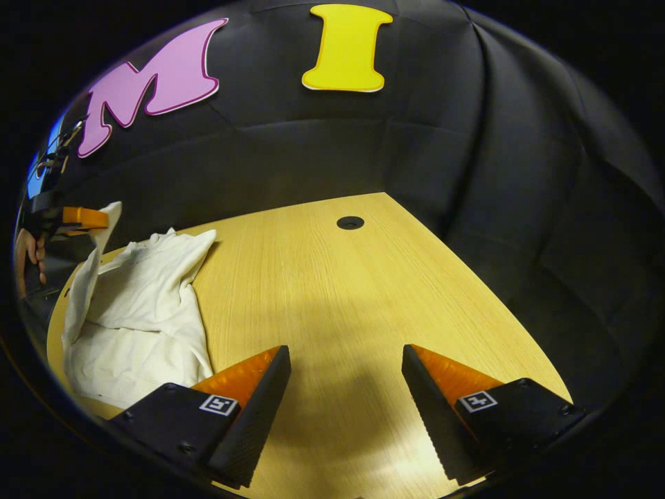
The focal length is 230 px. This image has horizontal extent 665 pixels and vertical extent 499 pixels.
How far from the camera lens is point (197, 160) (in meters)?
0.367

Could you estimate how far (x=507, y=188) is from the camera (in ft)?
1.321

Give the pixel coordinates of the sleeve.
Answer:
[85, 277]

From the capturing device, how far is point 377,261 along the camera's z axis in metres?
0.334

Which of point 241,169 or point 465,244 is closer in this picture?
point 241,169

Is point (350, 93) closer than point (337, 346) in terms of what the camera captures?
No

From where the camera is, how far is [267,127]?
1.190ft

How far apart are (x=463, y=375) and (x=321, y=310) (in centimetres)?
19.6

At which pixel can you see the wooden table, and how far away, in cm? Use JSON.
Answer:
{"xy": [341, 291], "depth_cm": 28.7}

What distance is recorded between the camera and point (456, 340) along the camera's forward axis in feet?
0.660

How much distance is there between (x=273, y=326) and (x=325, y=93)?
463mm

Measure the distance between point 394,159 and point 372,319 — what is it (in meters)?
0.440

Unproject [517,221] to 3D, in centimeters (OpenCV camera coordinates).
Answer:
(46.1, -8.5, 41.2)

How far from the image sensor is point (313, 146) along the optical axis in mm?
426

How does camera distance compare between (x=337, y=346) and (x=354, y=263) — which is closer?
(x=337, y=346)

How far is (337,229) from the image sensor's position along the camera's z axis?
421 mm

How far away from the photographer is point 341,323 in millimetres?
243

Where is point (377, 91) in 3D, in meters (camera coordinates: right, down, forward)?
(0.089, -0.380, 0.347)

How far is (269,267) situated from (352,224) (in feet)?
0.622

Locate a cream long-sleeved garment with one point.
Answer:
[134, 312]
